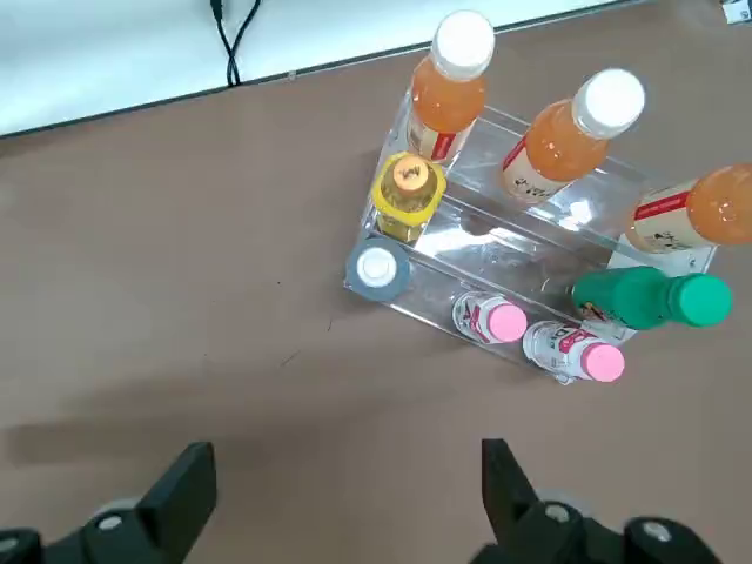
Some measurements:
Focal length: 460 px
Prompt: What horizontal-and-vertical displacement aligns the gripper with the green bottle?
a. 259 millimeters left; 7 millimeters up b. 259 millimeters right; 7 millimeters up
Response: b.

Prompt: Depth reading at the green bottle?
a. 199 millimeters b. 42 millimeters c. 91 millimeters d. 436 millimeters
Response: d.

